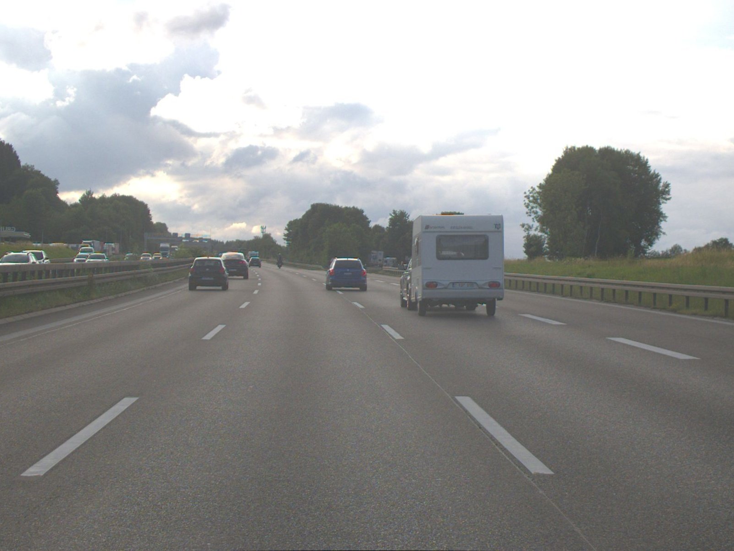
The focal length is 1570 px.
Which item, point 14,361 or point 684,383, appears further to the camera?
point 14,361

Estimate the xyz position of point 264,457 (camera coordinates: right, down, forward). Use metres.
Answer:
(-0.77, 1.35, 11.76)

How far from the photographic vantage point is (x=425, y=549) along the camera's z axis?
26.4 feet

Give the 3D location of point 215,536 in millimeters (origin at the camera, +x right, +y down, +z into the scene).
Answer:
(-811, 1388, 8402)

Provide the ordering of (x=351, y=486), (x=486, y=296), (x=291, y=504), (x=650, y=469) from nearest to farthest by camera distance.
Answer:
1. (x=291, y=504)
2. (x=351, y=486)
3. (x=650, y=469)
4. (x=486, y=296)

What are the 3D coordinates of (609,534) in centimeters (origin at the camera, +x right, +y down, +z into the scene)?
(132, 140, 856)

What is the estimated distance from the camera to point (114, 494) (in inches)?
387

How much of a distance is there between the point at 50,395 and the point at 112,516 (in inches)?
312

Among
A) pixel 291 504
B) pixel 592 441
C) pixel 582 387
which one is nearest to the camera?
pixel 291 504

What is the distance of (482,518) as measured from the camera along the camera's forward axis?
9.03 m

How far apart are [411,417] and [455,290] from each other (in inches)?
886

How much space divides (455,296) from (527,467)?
1019 inches

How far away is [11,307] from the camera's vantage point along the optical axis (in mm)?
34788

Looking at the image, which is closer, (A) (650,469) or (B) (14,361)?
(A) (650,469)

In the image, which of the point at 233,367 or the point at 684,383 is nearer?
the point at 684,383

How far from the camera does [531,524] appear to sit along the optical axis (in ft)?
29.0

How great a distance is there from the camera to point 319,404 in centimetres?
1572

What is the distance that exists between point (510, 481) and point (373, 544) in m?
2.34

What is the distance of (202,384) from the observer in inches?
718

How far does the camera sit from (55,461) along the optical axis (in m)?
11.4

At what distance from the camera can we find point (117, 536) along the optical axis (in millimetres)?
8492

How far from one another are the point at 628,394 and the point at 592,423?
9.97 feet

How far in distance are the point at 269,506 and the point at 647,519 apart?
88.0 inches
